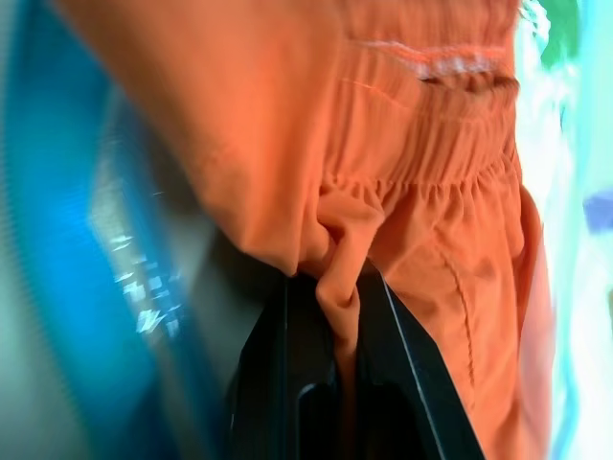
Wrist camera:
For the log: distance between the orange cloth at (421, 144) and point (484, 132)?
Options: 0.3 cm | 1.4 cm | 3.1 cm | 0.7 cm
3.1 cm
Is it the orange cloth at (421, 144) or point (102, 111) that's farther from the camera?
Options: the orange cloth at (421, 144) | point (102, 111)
the orange cloth at (421, 144)
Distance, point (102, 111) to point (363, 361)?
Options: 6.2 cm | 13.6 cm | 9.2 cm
6.2 cm
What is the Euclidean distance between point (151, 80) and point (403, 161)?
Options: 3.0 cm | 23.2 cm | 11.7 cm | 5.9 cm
5.9 cm
